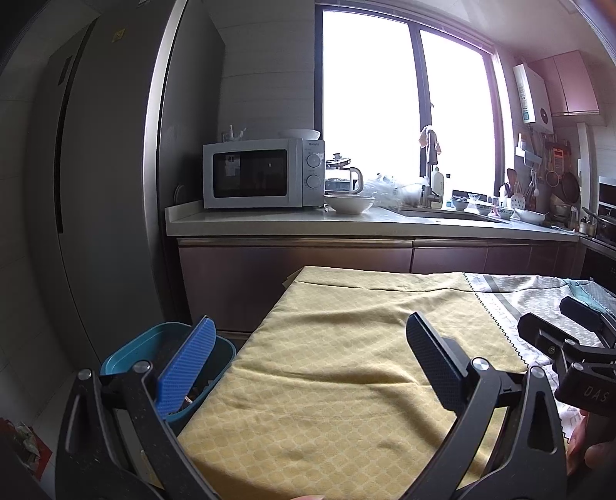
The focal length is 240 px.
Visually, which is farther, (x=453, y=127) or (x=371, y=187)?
(x=453, y=127)

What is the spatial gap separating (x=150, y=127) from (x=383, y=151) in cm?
118.6

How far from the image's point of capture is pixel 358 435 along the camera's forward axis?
0.487 feet

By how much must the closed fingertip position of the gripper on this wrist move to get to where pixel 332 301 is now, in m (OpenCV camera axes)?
(0.035, 0.050, 0.247)

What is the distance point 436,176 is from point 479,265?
62.1cm

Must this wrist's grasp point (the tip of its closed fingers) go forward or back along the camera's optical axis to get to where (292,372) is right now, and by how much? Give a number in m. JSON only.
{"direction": "forward", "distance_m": 0.095}

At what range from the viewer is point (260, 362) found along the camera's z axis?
0.235m

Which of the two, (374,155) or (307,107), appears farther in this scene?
(374,155)

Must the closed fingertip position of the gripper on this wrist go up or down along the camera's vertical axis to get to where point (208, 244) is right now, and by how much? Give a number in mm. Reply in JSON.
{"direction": "up", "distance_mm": 48}

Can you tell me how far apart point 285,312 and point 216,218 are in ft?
1.504

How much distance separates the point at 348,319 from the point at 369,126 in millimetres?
1247

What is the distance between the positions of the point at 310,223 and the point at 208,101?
2.623 ft

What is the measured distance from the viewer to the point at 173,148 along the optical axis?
2.090 ft

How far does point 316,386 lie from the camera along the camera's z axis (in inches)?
8.13

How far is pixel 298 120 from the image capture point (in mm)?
1075

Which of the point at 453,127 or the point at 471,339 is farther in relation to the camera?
the point at 453,127

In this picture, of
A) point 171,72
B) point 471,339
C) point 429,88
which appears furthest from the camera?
point 429,88

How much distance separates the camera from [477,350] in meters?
0.233

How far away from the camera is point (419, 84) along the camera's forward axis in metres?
1.124

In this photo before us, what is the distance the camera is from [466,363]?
0.213 feet

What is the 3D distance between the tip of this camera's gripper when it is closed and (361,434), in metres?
0.129

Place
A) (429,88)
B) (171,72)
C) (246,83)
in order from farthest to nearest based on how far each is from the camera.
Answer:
(429,88)
(246,83)
(171,72)

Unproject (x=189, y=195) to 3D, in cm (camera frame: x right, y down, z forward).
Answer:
(-44.7, -19.7, 78.3)

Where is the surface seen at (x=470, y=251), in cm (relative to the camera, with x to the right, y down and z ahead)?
(55.5, 0.7, 69.2)

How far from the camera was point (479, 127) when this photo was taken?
4.036 feet

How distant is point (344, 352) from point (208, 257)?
21.01 inches

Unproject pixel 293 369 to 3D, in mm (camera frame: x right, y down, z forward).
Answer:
(-18, 128, 230)
